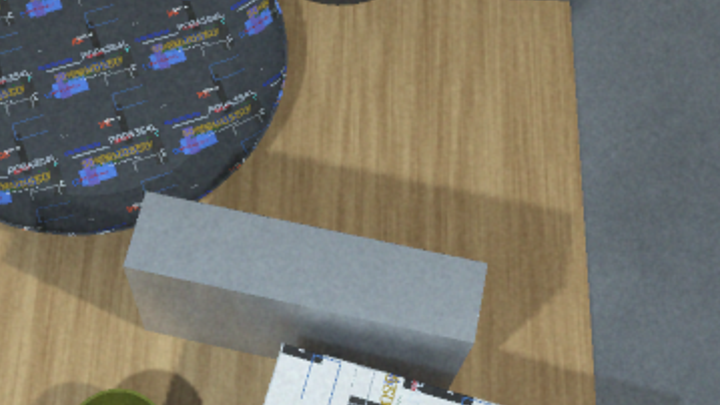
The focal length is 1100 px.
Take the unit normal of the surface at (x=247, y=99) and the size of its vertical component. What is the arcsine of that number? 64°.
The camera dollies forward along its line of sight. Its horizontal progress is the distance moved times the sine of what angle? 25°.
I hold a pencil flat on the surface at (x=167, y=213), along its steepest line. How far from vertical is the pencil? 90°.
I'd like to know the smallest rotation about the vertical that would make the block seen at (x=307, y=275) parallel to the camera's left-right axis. 11°.
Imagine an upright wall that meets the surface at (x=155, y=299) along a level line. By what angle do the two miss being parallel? 0°.
